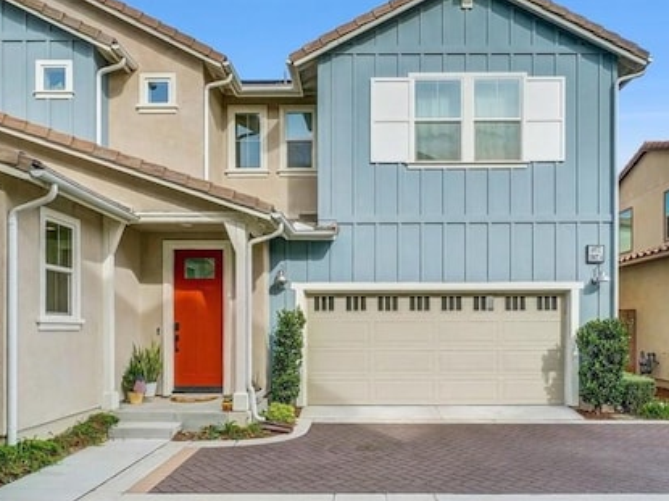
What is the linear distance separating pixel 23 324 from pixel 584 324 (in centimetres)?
883

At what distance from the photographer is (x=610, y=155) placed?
11539 mm

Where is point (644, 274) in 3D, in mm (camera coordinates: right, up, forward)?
(7087, -543, 15220)

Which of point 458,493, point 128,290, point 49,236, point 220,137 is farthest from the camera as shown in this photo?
point 220,137

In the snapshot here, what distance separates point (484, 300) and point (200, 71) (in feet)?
21.3

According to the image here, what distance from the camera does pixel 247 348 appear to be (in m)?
9.76

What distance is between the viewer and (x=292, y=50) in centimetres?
1141

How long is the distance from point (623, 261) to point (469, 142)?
628 cm

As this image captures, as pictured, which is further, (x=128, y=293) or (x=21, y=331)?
(x=128, y=293)

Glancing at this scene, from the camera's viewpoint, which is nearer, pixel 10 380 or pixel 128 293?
pixel 10 380

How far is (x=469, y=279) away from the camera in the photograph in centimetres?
1149

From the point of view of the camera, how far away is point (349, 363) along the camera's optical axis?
11.7 m

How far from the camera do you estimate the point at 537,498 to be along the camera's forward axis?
6289 mm

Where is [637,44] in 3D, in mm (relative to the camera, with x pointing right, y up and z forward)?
(5245, 3584, 11354)

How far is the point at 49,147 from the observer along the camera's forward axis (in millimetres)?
9291

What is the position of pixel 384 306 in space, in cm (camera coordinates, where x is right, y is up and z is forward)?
(88, -100, 1170)

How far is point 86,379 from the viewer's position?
902cm

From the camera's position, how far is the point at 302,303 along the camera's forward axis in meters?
11.6

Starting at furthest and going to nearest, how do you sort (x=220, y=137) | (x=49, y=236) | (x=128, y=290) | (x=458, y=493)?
(x=220, y=137) > (x=128, y=290) > (x=49, y=236) > (x=458, y=493)

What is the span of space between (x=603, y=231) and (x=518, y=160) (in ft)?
6.30

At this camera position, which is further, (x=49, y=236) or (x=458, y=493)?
(x=49, y=236)

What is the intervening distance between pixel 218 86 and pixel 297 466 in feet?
22.9

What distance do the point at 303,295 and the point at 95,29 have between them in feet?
19.1
